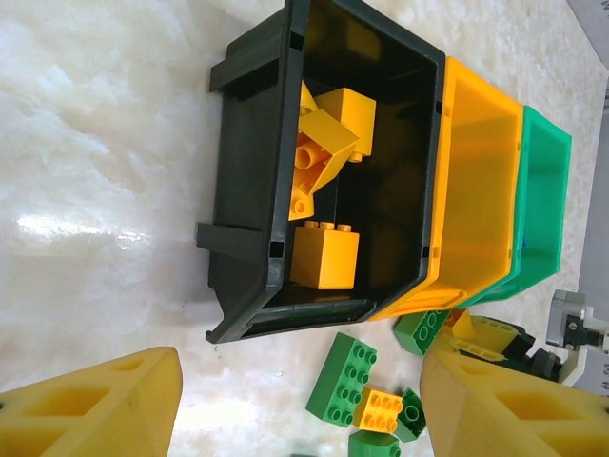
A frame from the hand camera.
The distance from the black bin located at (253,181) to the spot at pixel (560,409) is 0.147 m.
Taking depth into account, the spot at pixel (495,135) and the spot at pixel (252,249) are 0.249 m apart.
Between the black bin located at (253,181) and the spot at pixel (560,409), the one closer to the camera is the spot at pixel (560,409).
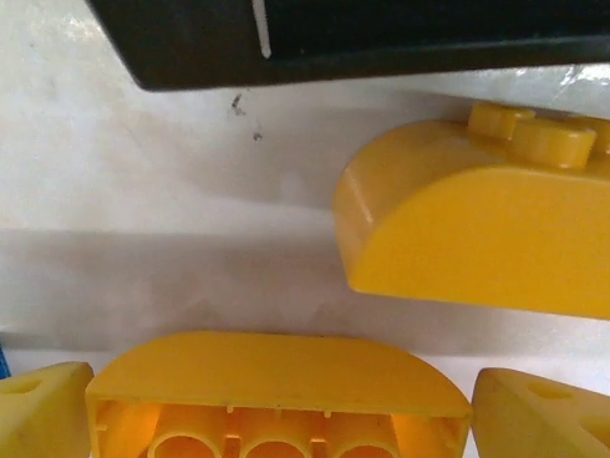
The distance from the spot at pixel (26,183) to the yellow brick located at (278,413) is 0.063 m.
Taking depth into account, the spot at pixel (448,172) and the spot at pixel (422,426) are 0.056 m apart.
